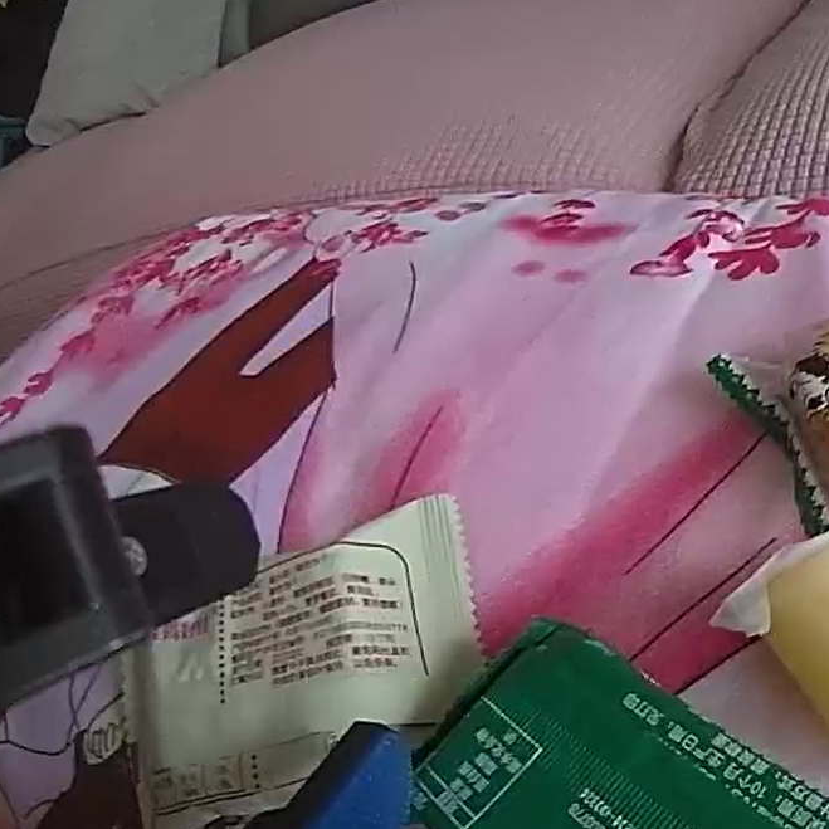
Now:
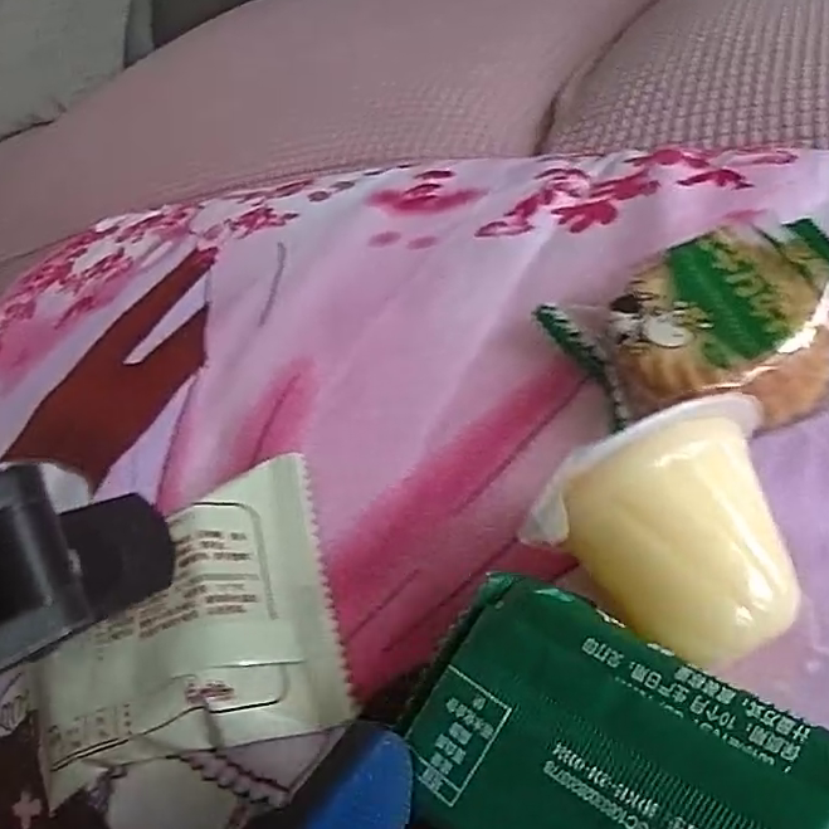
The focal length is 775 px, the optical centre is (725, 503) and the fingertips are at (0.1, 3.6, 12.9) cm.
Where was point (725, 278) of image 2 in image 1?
out of view
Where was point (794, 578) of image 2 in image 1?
out of view
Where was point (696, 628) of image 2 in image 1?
out of view
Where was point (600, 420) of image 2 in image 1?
[784, 486]
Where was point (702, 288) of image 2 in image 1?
out of view
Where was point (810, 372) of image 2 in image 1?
out of view
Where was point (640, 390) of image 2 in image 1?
out of view
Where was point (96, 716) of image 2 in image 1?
[217, 764]
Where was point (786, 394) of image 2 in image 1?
out of view
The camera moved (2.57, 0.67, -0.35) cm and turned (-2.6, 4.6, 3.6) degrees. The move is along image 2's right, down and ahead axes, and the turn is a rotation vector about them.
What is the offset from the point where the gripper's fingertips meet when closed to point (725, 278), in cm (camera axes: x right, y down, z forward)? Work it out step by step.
Same point in image 1: out of view, so can't triangulate
Depth by eye ≈ 16.9 cm
Right of the camera ≈ 0.0 cm
Down from the camera ≈ -5.1 cm
Offset = (right, down, depth) - fingertips = (0.0, -5.1, 16.9) - (0.1, 3.6, 12.9) = (-0.1, -8.7, 4.0) cm
Between the fingers? no
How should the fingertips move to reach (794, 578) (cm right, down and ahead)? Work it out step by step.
Same point in image 1: out of view, so can't triangulate
Depth by eye ≈ 13.2 cm
Right of the camera = (x - centre x) × depth / focal length = (794 - 725) × 13.2 / 775 = 1.2 cm
Down from the camera = (y - centre y) × depth / focal length = (578 - 503) × 13.2 / 775 = 1.3 cm
Offset = (right, down, depth) - fingertips = (1.2, 1.3, 13.2) - (0.1, 3.6, 12.9) = (1.1, -2.3, 0.3) cm
Between the fingers? no
